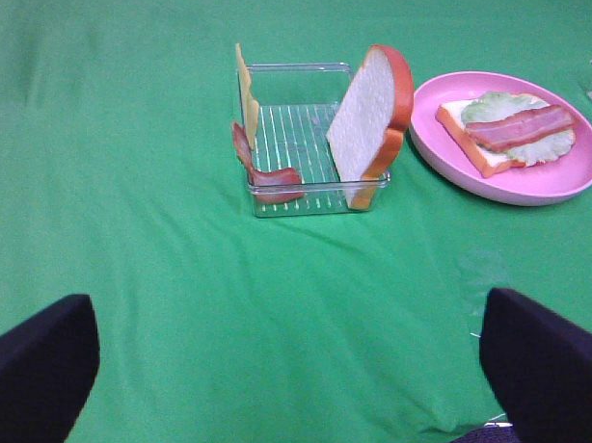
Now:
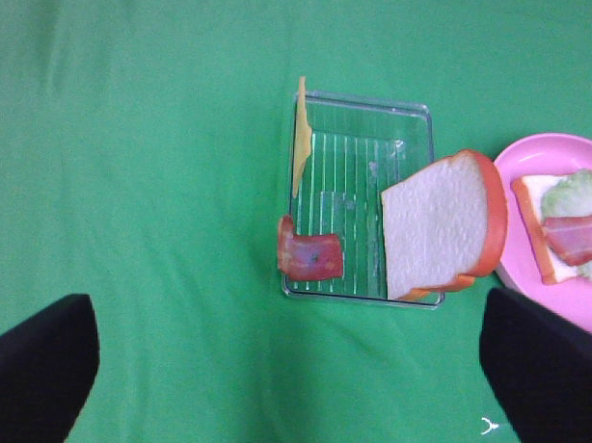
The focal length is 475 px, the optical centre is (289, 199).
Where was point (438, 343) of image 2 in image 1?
[401, 233]
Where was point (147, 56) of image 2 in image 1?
[113, 77]
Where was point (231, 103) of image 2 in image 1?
[188, 97]
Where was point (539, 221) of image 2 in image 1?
[463, 129]
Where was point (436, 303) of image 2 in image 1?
[383, 180]
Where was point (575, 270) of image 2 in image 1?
[504, 156]
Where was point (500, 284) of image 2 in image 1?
[449, 183]
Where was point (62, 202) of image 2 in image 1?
[47, 177]
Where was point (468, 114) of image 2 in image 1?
hidden
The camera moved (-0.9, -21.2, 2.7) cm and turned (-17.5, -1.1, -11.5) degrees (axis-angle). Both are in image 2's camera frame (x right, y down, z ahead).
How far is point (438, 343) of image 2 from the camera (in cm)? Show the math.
In image 1: (401, 233)
Lens distortion: small
Corrected for the turn = (401, 233) rotated by (17.5, 1.1, 11.5) degrees = (418, 110)
Disparity in y = 110 - 343 = -233 px
Pixels from centre = 110 - 199 = -89 px
Depth = (focal length * move down - pixels from centre * move ahead) / disparity = (475 * (-21.2) - (-89) * 2.7) / (-233) = (-10070 - (-240.3)) / (-233) = -9829.7 / (-233) = 42.2 cm
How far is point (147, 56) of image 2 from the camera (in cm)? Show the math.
In image 1: (113, 77)
Lens distortion: small
Corrected for the turn = (113, 77) rotated by (17.5, 1.1, 11.5) degrees = (145, -133)
Disparity in y = -133 - 56 = -189 px
Pixels from centre = -133 - 199 = -332 px
Depth = (focal length * move down - pixels from centre * move ahead) / disparity = (475 * (-21.2) - (-332) * 2.7) / (-189) = (-10070 - (-896.4)) / (-189) = -9173.6 / (-189) = 48.5 cm
